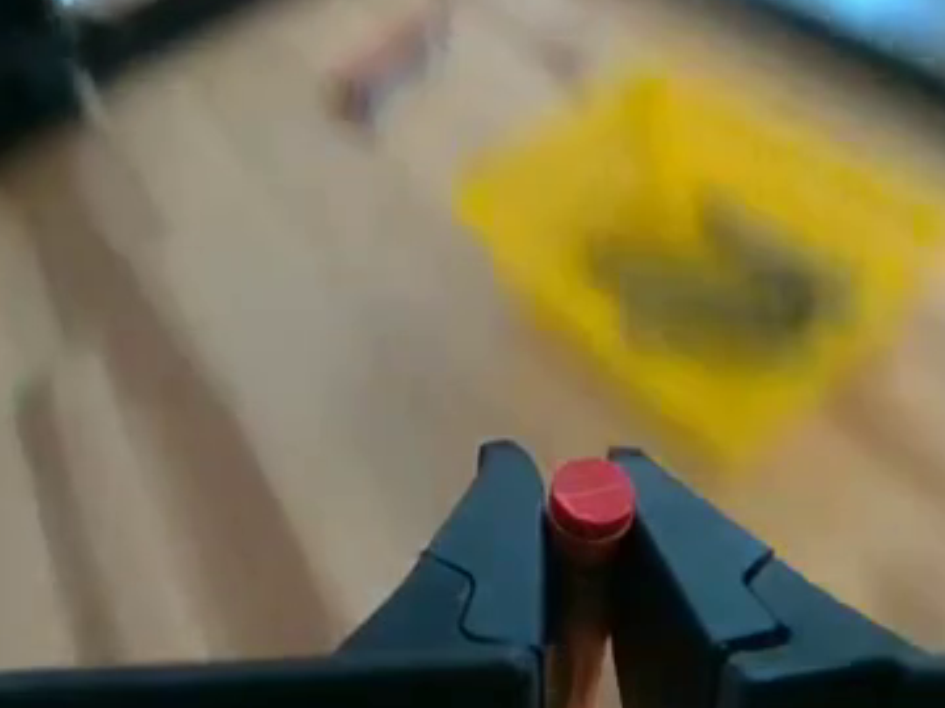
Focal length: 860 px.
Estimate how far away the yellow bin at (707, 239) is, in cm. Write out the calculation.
Real span ≈ 14.6 cm
Edge pixels: (573, 106), (856, 360)
Apparent span = √((856 − 573)² + (360 − 106)²) = 380 px
Depth = focal length × real span / apparent span = 860 × 14.6 / 380 = 33.0 cm
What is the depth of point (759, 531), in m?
0.280
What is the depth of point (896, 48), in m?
0.397
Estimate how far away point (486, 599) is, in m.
0.067
